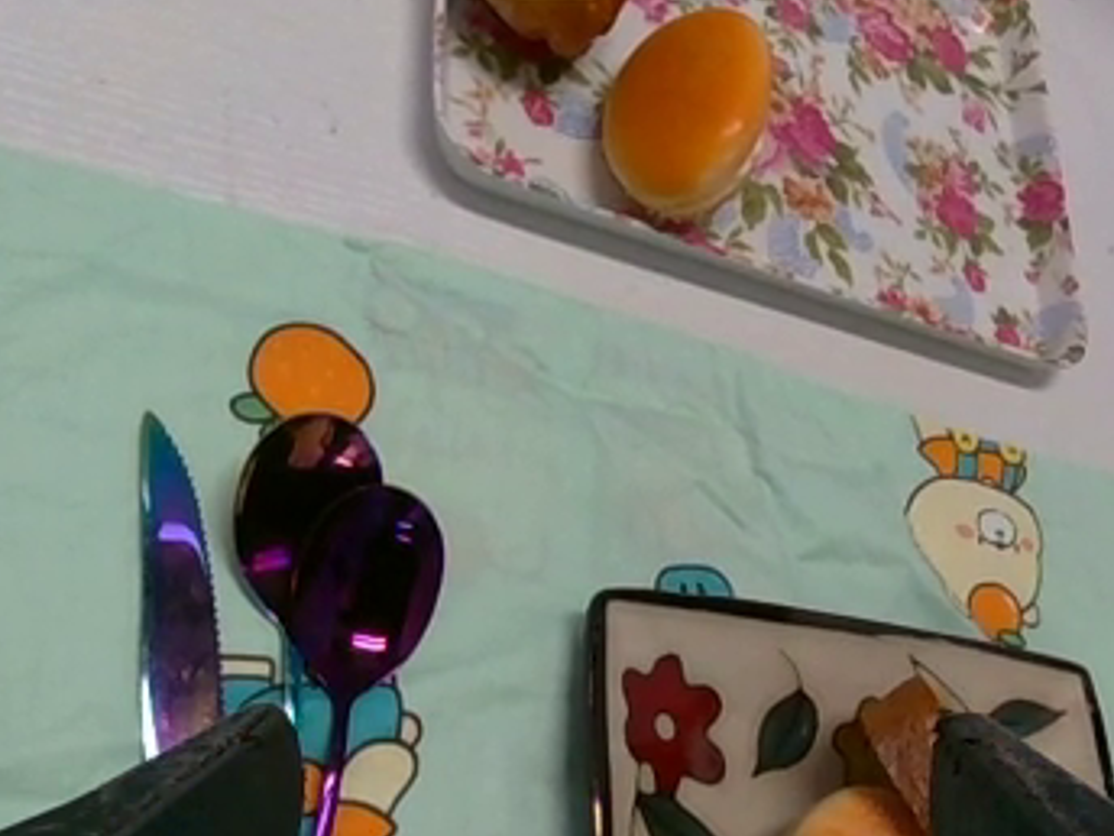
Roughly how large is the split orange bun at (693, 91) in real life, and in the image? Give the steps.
Real size ≈ 7.1 cm
Opposite edges: (646, 206), (727, 11)
Size in the image = √((727 − 646)² + (206 − 11)²) = 211 px
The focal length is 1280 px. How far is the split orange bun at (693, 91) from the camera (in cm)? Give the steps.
Depth = focal length × real size ÷ size in the image = 1280 × 7.1 ÷ 211 = 43.1 cm
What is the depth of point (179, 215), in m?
0.35
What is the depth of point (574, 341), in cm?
41.0
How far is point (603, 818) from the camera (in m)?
0.34
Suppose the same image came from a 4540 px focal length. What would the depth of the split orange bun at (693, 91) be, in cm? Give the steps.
Depth = focal length × real size ÷ size in the image = 4540 × 7.1 ÷ 211 = 152.8 cm
